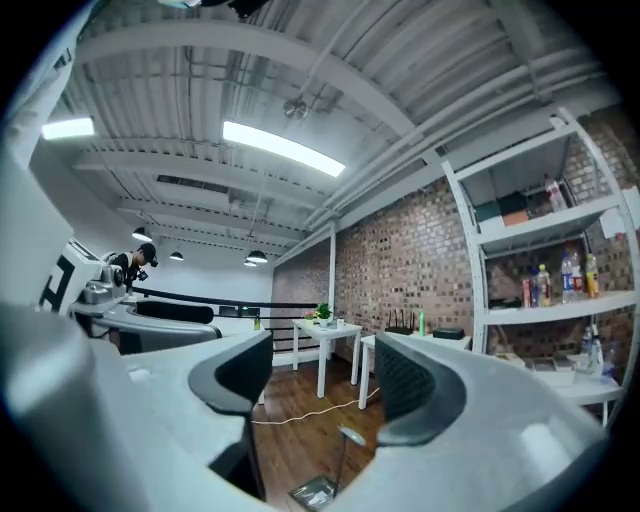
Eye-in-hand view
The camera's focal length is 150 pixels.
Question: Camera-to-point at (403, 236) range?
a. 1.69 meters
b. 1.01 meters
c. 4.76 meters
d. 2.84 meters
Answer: a

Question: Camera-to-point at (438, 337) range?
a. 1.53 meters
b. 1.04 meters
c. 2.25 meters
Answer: b

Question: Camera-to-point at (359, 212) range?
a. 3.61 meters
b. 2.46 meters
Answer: b

